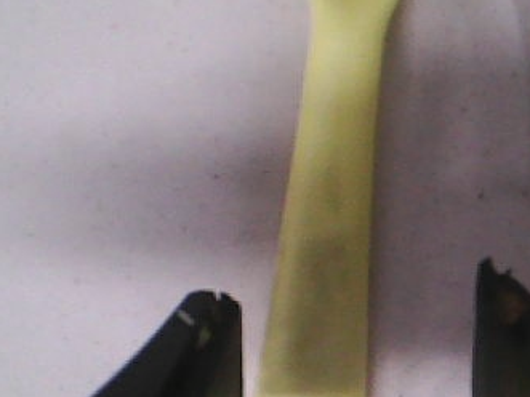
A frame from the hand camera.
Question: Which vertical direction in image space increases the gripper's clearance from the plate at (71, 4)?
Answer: down

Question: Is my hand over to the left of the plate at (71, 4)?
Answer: no

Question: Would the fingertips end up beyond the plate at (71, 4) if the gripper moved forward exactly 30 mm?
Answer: no

